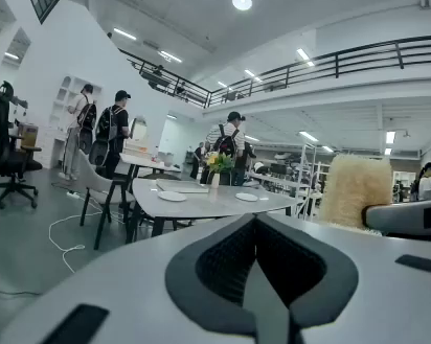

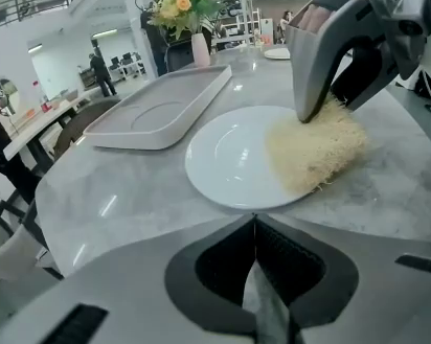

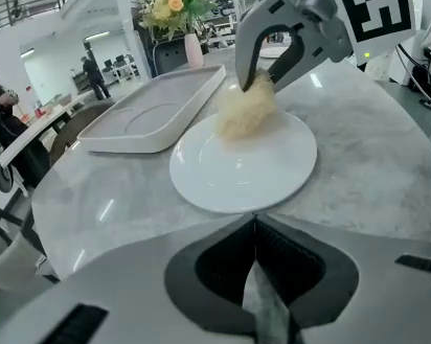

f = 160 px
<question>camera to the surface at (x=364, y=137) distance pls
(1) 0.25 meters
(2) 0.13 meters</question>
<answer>(2) 0.13 meters</answer>
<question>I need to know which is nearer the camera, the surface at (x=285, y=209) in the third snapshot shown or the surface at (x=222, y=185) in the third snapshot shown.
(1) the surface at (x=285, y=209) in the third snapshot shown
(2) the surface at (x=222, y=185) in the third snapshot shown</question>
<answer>(1) the surface at (x=285, y=209) in the third snapshot shown</answer>
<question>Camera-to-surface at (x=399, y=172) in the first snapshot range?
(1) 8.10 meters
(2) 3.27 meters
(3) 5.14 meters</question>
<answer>(2) 3.27 meters</answer>
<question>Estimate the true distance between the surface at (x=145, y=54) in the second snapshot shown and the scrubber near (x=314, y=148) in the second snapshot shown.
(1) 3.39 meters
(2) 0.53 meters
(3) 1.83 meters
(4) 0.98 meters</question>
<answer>(1) 3.39 meters</answer>
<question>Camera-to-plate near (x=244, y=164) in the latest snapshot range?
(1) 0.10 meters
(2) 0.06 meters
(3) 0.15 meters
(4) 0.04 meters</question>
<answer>(3) 0.15 meters</answer>
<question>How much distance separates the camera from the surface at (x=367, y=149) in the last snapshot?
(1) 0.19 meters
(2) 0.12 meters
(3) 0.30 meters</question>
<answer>(2) 0.12 meters</answer>
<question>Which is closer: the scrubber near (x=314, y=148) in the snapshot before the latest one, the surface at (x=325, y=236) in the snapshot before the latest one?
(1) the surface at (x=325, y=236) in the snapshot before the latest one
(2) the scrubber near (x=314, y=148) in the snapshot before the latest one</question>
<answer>(1) the surface at (x=325, y=236) in the snapshot before the latest one</answer>
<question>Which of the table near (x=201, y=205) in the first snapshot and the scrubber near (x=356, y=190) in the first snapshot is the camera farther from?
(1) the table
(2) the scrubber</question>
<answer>(1) the table</answer>
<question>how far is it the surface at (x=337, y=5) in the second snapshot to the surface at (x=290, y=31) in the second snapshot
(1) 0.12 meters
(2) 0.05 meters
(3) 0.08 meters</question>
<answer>(2) 0.05 meters</answer>
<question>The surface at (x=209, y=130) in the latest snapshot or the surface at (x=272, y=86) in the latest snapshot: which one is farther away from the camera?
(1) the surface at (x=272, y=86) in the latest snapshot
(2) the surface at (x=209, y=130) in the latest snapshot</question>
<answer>(2) the surface at (x=209, y=130) in the latest snapshot</answer>
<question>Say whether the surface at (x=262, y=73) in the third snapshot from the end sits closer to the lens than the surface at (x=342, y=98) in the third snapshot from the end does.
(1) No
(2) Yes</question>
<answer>(1) No</answer>
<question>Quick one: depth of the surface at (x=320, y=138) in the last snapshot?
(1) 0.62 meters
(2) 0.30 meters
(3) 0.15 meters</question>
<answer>(3) 0.15 meters</answer>
